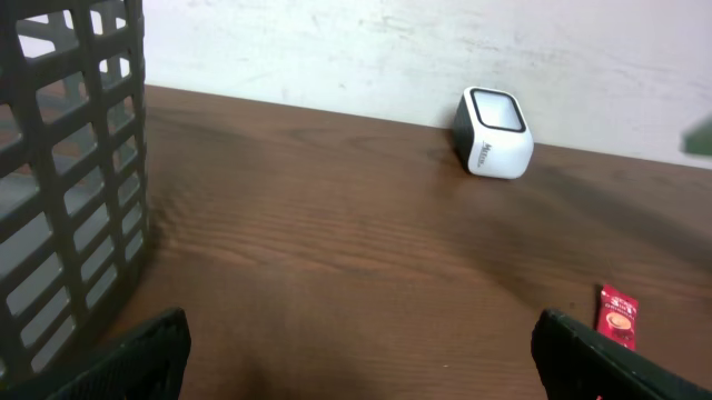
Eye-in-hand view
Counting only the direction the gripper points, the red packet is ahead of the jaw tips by eighteen centimetres.
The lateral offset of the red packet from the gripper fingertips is twenty-four centimetres to the right.
